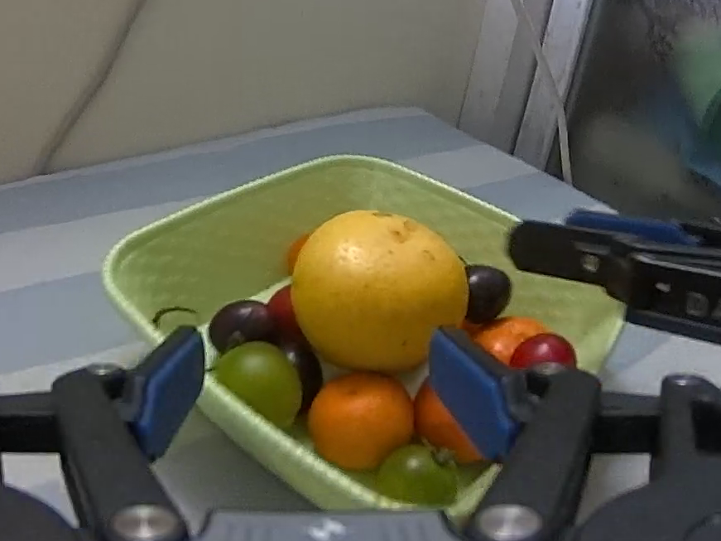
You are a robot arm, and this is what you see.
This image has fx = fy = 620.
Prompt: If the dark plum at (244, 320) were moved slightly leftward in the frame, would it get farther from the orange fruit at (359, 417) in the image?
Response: Yes.

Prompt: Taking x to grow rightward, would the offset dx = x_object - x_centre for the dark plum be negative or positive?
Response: Negative.

